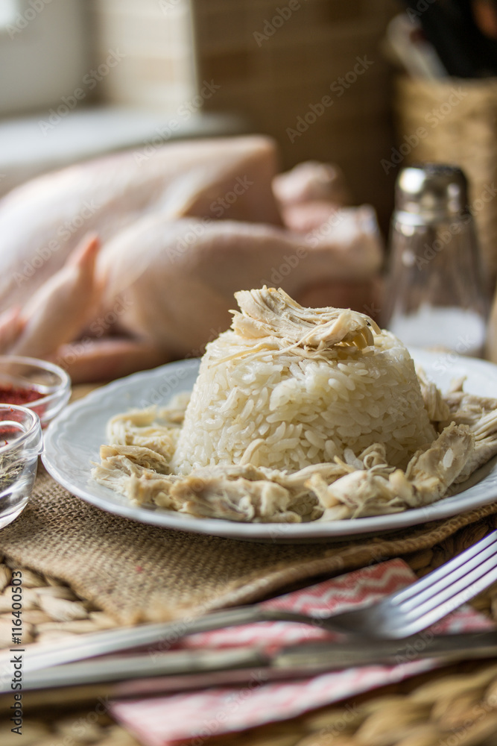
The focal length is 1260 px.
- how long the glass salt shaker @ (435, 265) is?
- About 0.092 meters.
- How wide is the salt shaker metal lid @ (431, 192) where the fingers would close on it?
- About 0.034 meters.
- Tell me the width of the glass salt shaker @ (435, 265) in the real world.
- About 0.045 meters.
